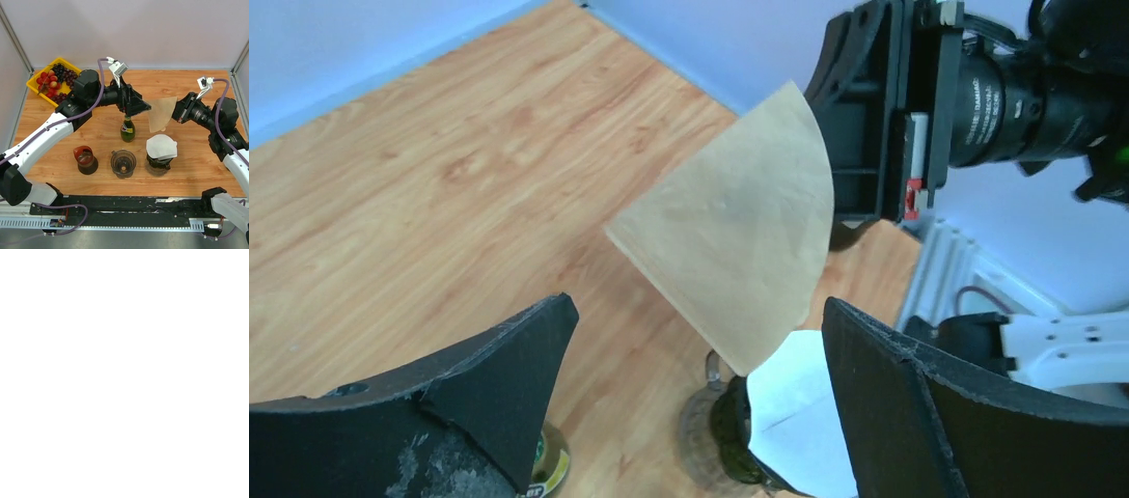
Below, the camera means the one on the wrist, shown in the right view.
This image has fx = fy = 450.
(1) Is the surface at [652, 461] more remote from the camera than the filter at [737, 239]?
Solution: Yes
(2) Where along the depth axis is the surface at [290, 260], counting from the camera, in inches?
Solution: About 16.6 inches
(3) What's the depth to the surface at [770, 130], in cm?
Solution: About 21.3 centimeters
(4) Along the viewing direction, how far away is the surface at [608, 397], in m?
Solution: About 0.448 meters
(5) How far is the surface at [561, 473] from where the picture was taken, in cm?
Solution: About 31.0 centimeters
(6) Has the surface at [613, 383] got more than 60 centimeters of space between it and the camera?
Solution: No
